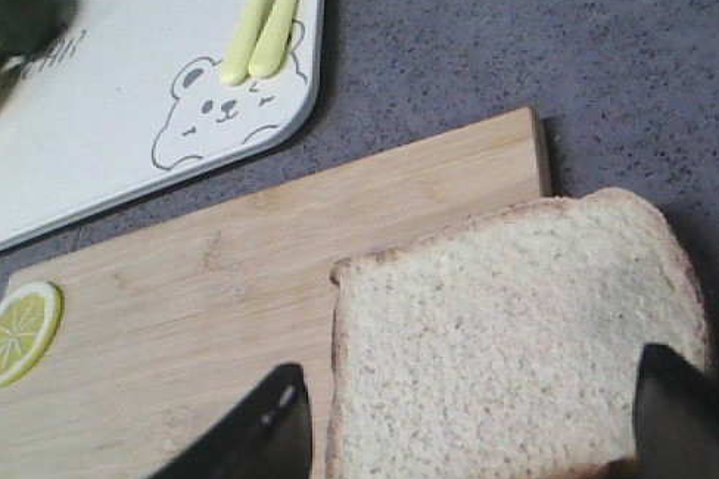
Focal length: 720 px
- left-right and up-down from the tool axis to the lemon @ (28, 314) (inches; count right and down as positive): (-9.4, 4.7)
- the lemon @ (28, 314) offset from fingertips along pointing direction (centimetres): 24.9
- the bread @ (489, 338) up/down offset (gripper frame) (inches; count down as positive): 2.4
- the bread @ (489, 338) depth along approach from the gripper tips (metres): 0.126
